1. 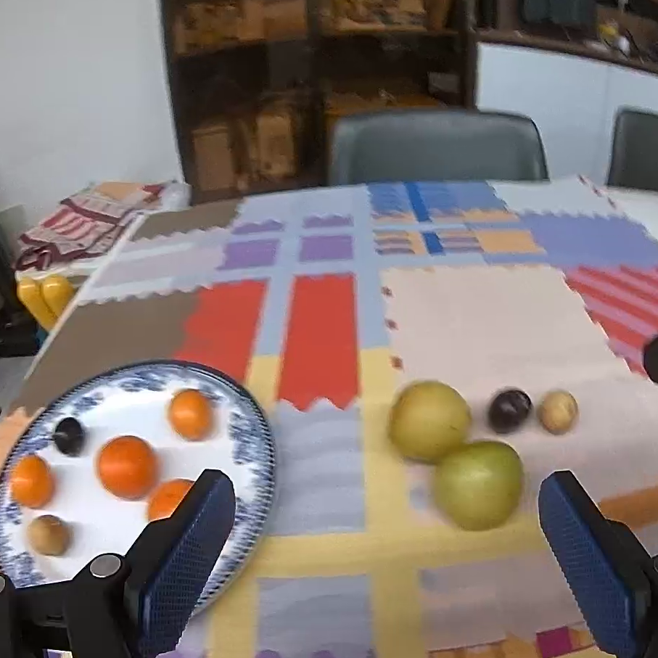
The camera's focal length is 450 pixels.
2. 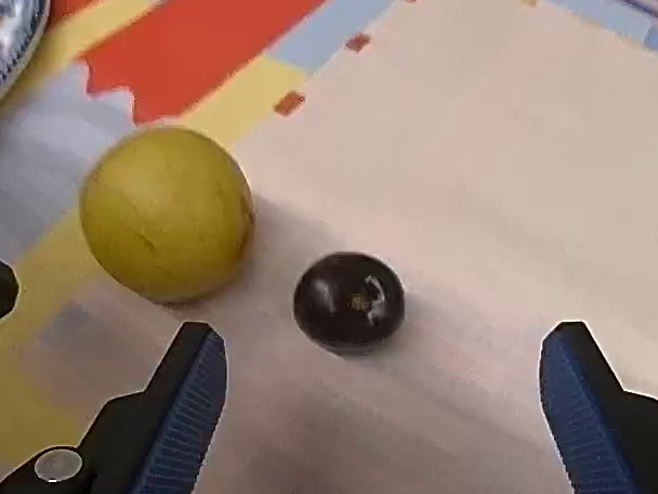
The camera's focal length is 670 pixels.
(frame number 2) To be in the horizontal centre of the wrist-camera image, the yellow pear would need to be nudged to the right.
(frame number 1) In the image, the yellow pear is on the right.
